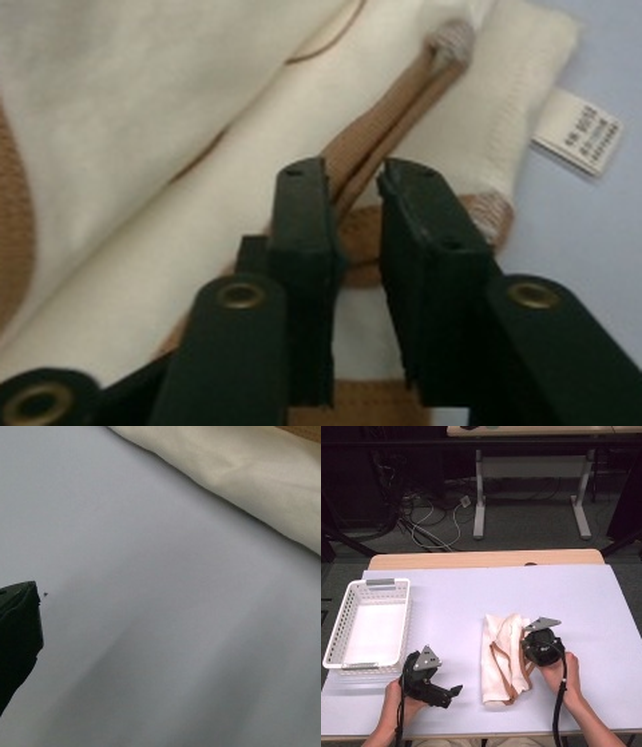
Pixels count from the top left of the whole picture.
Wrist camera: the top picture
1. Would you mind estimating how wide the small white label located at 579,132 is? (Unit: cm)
2 centimeters
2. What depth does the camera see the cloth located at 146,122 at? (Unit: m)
0.12 meters
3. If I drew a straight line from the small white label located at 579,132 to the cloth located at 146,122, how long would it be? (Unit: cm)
11 centimeters
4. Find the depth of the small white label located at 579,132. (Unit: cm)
15 centimeters
